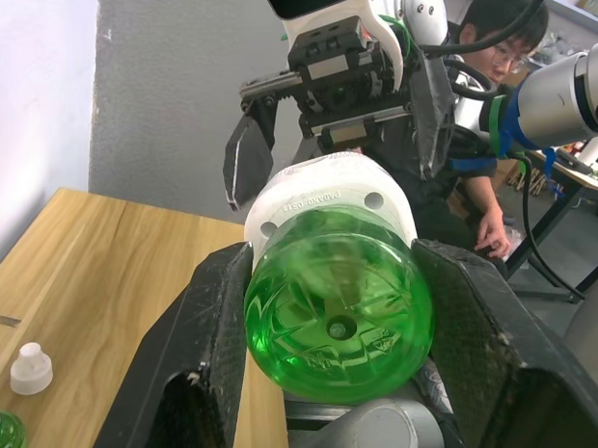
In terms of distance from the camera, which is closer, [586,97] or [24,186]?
[586,97]

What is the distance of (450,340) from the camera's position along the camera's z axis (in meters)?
0.075

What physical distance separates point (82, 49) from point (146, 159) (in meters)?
0.222

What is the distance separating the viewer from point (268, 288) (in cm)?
8.2

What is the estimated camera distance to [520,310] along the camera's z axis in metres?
0.063

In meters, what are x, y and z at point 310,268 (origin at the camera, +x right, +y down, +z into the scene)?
(0.002, 0.009, 0.080)

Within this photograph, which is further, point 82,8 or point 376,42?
point 82,8

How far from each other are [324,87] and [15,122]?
15.51 inches

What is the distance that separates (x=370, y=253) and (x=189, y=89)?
2.122 feet

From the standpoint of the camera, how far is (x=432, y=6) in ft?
0.922

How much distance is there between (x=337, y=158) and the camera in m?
0.119

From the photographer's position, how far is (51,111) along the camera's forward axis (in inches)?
19.17

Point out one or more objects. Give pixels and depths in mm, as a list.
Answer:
- small white cap (32, 369): 282 mm

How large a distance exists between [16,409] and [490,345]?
0.346 m

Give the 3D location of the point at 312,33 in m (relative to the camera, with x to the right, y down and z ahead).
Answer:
(0.006, -0.089, 0.174)

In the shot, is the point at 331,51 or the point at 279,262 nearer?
the point at 279,262

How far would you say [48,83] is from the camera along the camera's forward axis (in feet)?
1.513

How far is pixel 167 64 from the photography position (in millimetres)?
618
